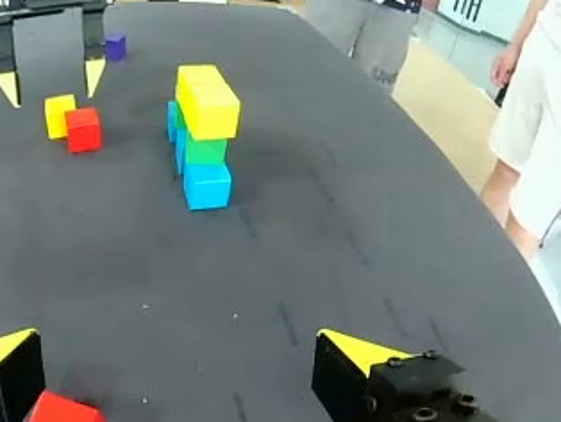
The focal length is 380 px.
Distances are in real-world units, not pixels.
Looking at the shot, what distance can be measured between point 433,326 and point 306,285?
0.356 feet

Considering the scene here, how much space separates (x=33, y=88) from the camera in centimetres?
36.5

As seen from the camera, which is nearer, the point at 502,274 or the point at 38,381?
the point at 38,381

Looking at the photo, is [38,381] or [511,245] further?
[511,245]

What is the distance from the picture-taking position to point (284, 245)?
289 millimetres

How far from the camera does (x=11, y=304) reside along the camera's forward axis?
19.2cm

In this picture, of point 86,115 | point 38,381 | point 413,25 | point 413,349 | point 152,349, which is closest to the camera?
point 38,381

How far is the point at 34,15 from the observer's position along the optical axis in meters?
0.27

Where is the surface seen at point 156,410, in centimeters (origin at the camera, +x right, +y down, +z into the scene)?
(-6.3, 11.1, 17.9)

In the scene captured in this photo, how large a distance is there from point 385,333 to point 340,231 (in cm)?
9.6

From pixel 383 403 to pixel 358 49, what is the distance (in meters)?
1.29

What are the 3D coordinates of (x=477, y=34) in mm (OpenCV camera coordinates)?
(2357, -1906, 3536)

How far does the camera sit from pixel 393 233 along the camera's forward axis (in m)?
0.33

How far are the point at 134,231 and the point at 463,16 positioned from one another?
4.49m

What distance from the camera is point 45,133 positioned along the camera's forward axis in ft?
1.03

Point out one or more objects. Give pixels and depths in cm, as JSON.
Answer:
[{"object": "purple cube", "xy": [113, 47], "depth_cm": 43.3}]

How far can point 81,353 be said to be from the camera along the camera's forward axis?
18.8 centimetres

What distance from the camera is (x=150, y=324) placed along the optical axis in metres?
0.21
